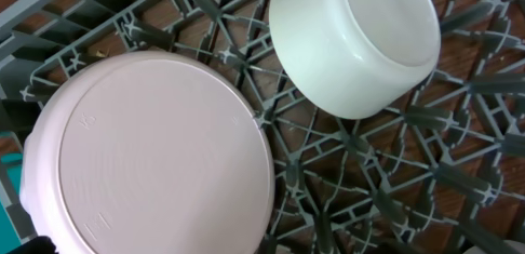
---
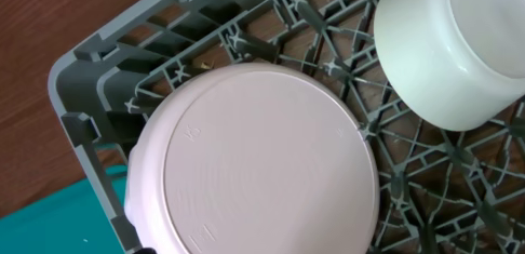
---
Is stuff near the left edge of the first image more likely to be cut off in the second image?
no
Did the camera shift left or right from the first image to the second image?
left
